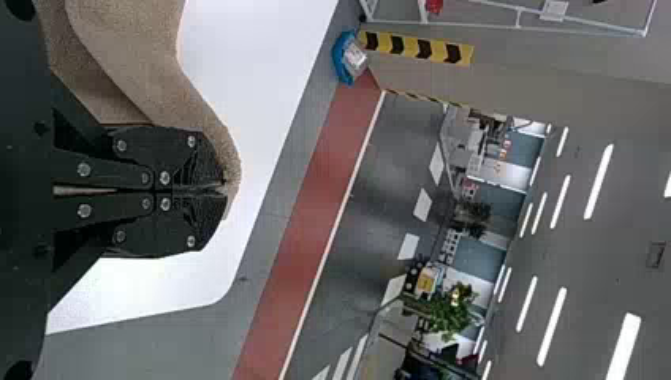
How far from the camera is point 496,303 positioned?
12483 millimetres

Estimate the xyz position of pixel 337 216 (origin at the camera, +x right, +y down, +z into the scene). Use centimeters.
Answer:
(-2.6, 25.1, 314.4)

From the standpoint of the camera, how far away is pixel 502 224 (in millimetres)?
14604

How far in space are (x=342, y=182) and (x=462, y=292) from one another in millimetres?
8398

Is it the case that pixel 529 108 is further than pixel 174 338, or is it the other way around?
pixel 529 108

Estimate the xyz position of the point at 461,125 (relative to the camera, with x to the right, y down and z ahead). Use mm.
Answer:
(2439, -1268, 6938)

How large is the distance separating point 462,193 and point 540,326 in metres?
9.119

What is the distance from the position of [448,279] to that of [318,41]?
15.949 meters

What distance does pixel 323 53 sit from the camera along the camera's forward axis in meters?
2.092

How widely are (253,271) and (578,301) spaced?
15.456ft

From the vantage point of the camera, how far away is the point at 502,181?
1462.7cm

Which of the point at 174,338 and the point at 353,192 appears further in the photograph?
the point at 353,192

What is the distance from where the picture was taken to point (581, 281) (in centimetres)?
482.4

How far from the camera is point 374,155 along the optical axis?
11.657 ft

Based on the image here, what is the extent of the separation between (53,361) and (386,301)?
20.977 ft

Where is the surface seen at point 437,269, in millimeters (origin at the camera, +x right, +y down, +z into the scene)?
(2493, 2095, 8833)

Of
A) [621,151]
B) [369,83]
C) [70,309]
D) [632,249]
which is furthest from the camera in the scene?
[621,151]

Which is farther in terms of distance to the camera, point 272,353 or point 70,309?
point 272,353

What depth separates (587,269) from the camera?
15.546ft

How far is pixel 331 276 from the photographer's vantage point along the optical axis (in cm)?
349.1

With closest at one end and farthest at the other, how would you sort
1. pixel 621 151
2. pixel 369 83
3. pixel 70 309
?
pixel 70 309 < pixel 369 83 < pixel 621 151

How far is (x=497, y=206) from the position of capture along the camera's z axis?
1474.7 centimetres

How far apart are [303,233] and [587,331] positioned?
379.4 cm
